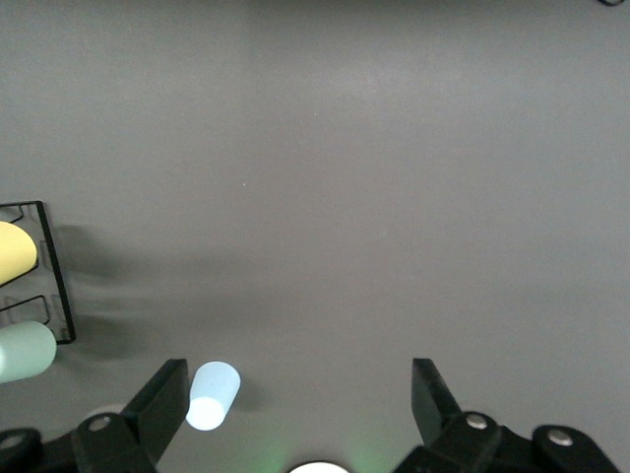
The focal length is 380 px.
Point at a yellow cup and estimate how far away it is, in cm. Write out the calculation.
Position in the image: (18, 250)
Edge pixels: (18, 227), (18, 276)
Apparent span = 276 − 227 = 49 px
Actual span ≈ 6.7 cm
Depth = focal length × actual span / apparent span = 380 × 6.7 / 49 = 52.0 cm
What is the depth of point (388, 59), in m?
0.521
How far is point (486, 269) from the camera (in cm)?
60.6
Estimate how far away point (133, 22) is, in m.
0.496
